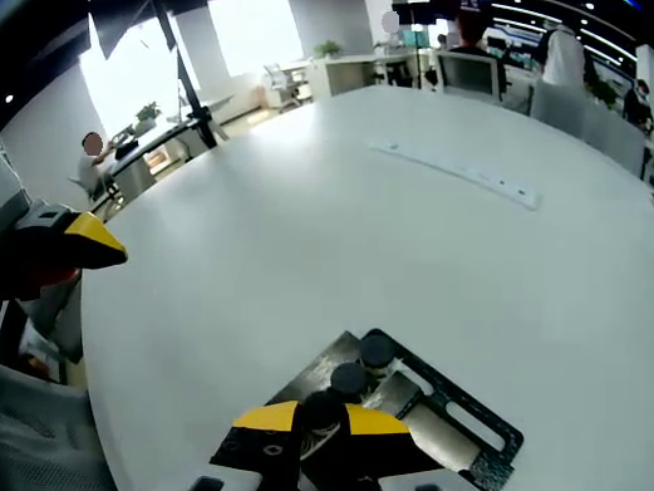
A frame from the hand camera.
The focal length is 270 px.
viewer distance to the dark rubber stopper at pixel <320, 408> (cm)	11.1
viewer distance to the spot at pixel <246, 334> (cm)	22.5
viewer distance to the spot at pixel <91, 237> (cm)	9.9
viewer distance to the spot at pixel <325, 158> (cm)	46.6
